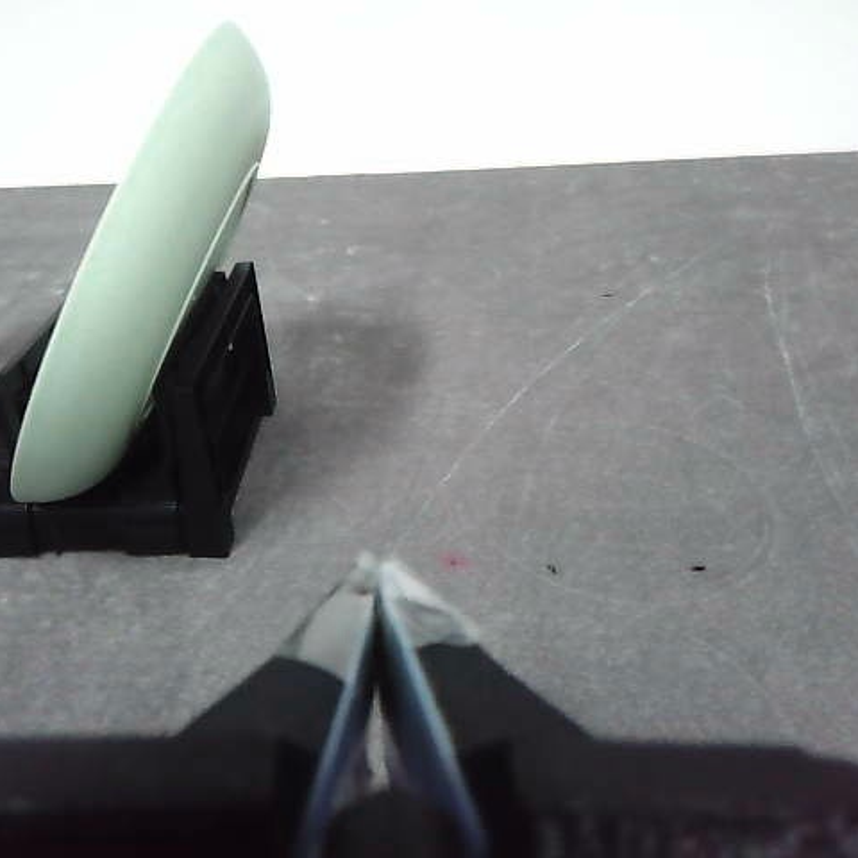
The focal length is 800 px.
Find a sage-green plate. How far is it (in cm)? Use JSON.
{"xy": [172, 215], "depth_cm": 23.8}
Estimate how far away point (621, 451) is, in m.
0.36
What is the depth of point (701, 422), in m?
0.37
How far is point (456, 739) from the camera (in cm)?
7.9
